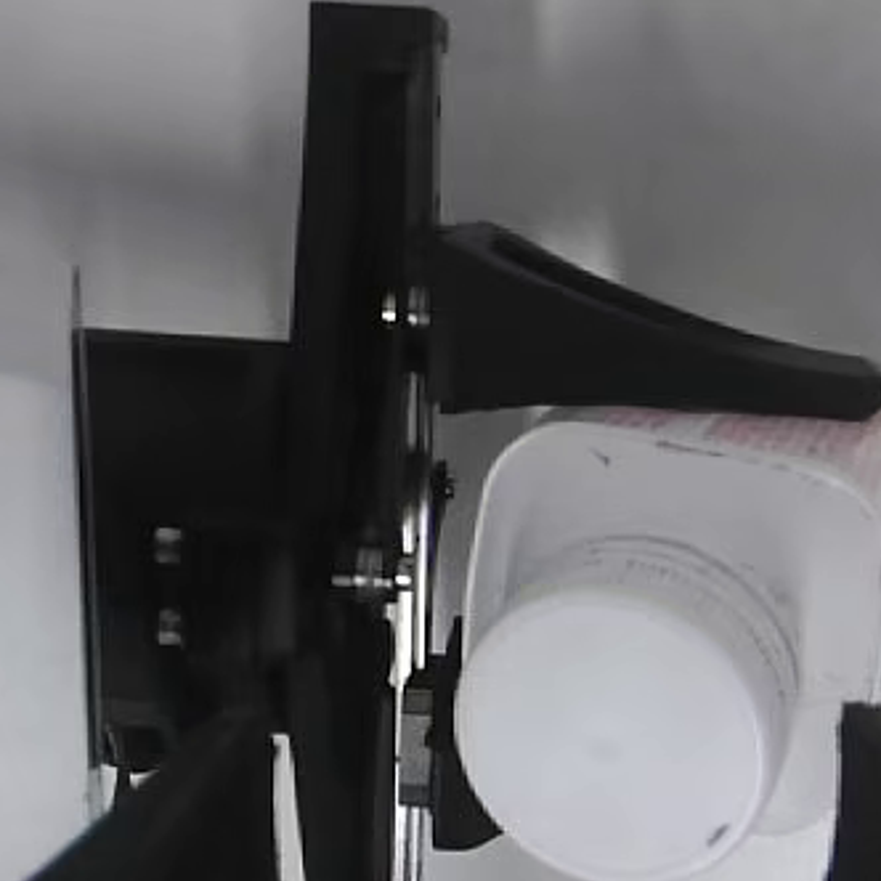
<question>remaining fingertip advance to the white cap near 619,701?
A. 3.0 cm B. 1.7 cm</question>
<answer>A</answer>
